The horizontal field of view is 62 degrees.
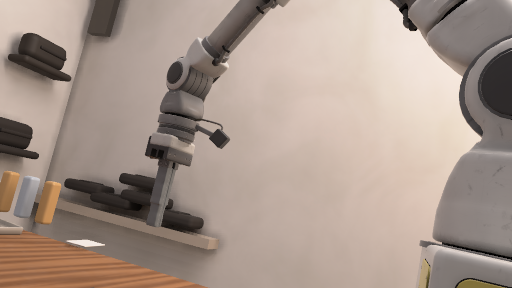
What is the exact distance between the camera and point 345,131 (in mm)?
1740

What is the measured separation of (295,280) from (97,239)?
38.39 inches

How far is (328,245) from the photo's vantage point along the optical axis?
1.673 meters

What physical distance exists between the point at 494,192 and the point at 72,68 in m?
2.292

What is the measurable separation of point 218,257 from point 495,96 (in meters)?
1.585

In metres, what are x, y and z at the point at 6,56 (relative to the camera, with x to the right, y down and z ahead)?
(-1.112, -0.390, 1.909)

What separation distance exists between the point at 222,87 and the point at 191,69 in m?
1.279

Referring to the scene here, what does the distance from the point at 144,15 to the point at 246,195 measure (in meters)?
1.102

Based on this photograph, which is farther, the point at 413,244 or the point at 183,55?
the point at 183,55

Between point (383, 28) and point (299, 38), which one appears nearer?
point (383, 28)

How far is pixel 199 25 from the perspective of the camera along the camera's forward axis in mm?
2084

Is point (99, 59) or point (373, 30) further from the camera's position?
point (99, 59)

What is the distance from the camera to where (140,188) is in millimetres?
2010

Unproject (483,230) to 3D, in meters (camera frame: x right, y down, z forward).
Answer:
(0.176, 0.067, 0.332)

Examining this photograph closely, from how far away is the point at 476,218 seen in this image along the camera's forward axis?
339 millimetres

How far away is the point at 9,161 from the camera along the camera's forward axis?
6.572 ft

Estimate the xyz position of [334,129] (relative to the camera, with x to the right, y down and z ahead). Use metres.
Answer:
(0.322, -0.060, 1.757)

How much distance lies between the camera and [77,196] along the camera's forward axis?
6.963 ft

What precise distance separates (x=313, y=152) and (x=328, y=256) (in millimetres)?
417

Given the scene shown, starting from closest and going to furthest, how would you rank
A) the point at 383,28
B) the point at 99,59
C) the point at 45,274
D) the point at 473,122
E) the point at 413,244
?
the point at 473,122
the point at 45,274
the point at 413,244
the point at 383,28
the point at 99,59

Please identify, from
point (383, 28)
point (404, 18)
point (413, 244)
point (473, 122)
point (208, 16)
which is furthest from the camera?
point (208, 16)

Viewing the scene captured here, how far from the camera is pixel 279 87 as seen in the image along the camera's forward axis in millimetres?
1877

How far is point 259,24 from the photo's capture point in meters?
1.974
